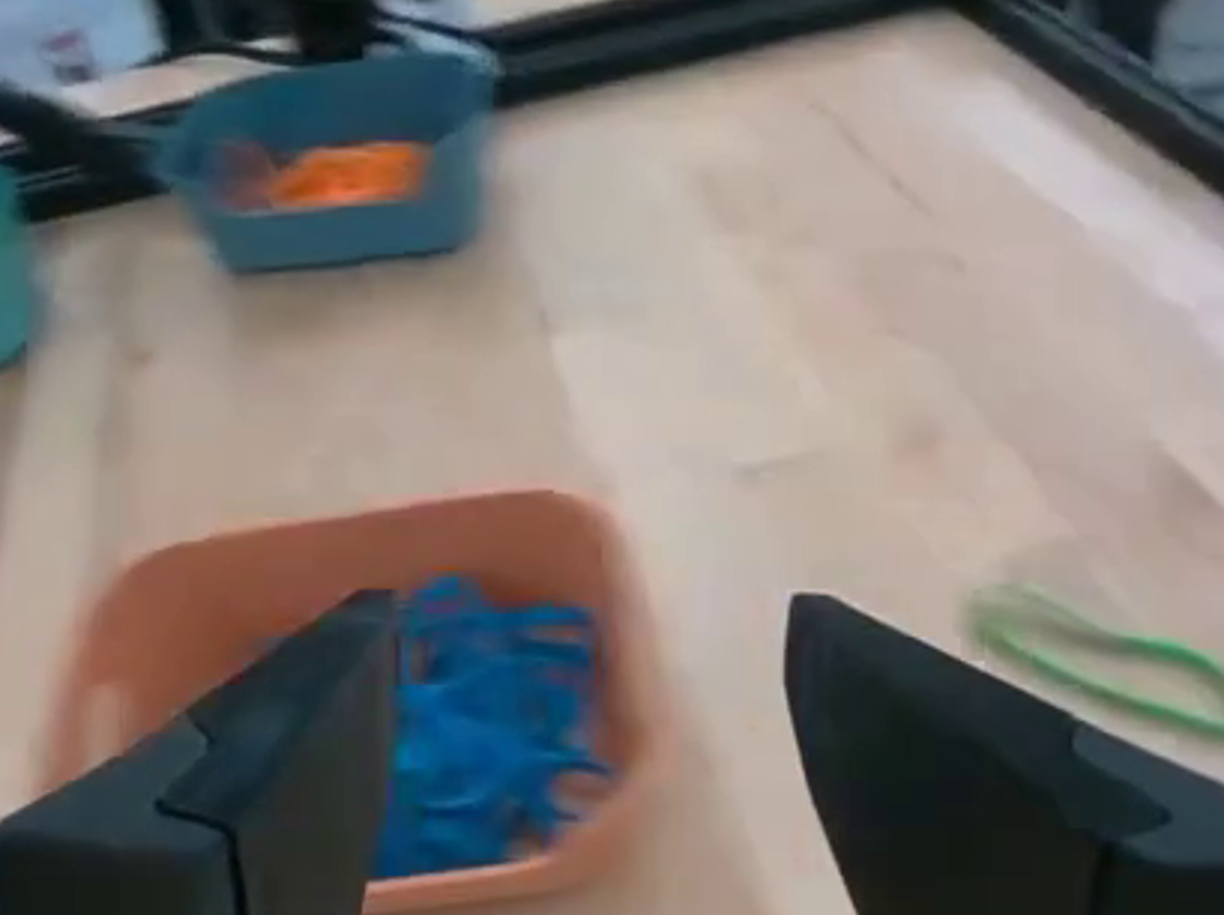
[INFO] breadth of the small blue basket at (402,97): 0.148 m.
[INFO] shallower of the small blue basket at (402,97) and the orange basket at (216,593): The orange basket.
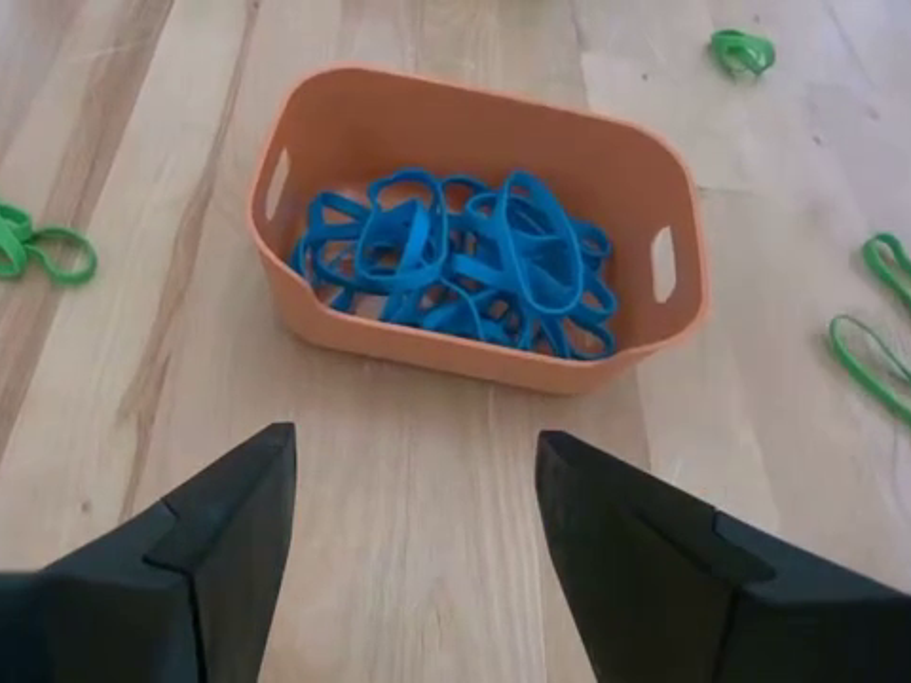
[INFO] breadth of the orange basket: 0.110 m.
